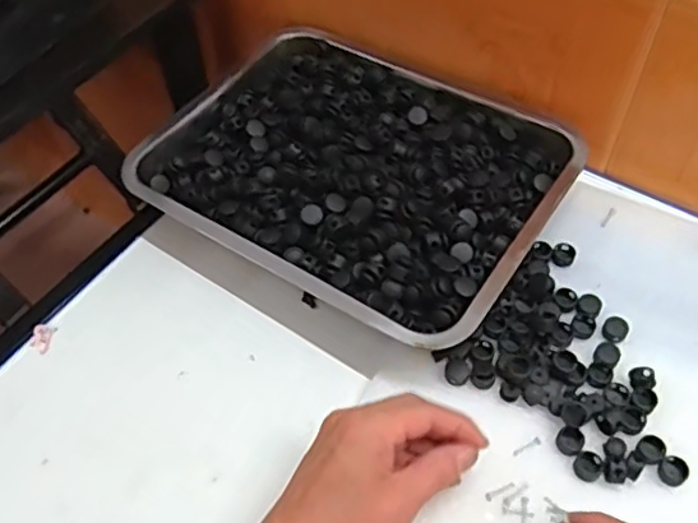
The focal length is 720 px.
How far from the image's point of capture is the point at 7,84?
0.56 meters

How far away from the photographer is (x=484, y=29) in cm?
58.6

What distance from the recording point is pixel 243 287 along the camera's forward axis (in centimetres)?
55.7

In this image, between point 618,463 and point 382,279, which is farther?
point 382,279

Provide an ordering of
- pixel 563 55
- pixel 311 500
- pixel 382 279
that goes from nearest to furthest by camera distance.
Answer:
1. pixel 311 500
2. pixel 382 279
3. pixel 563 55

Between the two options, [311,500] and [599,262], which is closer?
[311,500]

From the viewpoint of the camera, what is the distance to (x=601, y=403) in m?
0.47

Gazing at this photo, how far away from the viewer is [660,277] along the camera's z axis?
54.4 cm

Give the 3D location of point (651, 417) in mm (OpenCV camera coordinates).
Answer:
(198, 102, 471)

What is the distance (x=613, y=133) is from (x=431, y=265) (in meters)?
0.20

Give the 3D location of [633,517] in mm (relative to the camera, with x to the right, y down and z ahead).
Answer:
(172, 155, 437)

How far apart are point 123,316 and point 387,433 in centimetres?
24.8

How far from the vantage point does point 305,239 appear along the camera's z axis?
53.0cm

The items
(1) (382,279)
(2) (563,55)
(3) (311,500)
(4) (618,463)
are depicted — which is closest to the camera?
(3) (311,500)

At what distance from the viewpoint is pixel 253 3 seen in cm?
72.0

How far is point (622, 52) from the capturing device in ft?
1.73

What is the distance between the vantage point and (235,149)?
58.4 centimetres

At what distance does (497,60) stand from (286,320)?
27.9cm

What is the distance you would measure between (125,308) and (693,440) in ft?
1.34

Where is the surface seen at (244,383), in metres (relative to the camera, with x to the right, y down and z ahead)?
(-0.075, 0.087, 0.514)

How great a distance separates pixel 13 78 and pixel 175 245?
0.596 feet

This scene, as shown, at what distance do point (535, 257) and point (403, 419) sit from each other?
0.650ft

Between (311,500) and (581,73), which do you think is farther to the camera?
(581,73)
